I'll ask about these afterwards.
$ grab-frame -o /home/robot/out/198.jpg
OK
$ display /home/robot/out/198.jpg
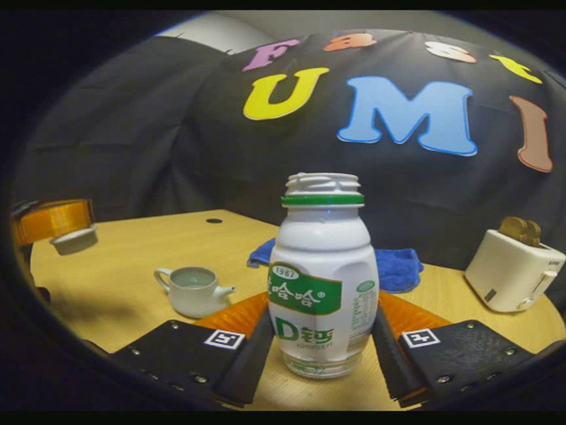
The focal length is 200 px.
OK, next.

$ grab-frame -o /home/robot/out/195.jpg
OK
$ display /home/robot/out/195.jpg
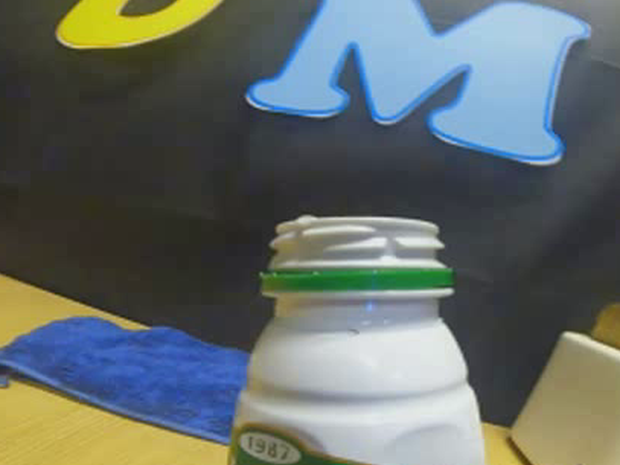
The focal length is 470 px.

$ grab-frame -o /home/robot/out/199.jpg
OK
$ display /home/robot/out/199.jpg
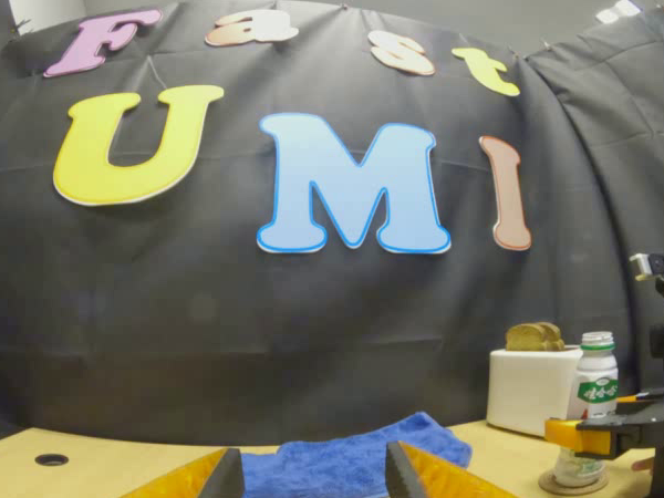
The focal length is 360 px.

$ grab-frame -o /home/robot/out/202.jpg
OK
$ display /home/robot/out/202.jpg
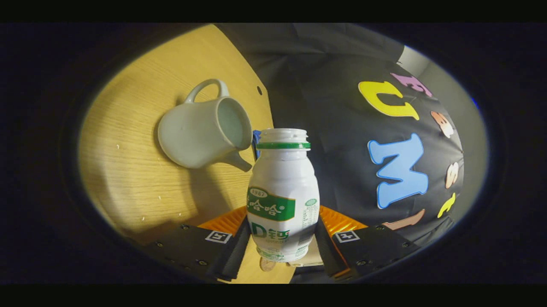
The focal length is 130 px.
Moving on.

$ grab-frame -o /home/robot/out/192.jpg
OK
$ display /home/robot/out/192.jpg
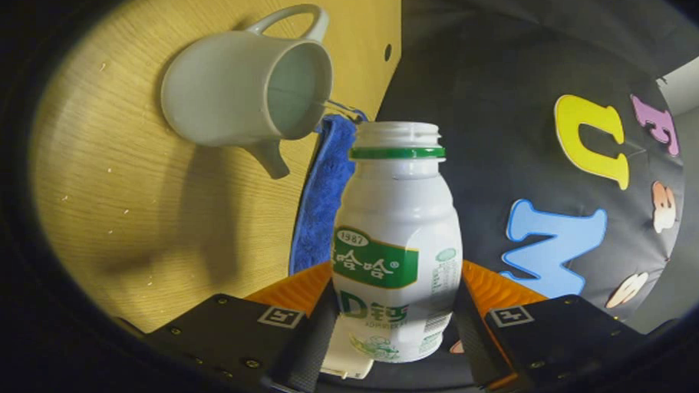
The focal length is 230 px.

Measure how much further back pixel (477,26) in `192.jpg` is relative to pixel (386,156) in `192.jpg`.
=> 28.8 cm
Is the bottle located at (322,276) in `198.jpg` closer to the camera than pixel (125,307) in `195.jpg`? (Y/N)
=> Y
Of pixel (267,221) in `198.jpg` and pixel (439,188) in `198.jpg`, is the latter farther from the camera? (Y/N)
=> N
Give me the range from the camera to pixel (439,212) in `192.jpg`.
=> 8.9 cm
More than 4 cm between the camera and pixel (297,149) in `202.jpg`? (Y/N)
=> Y
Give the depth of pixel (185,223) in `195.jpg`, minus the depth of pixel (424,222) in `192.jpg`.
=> 44.2 cm
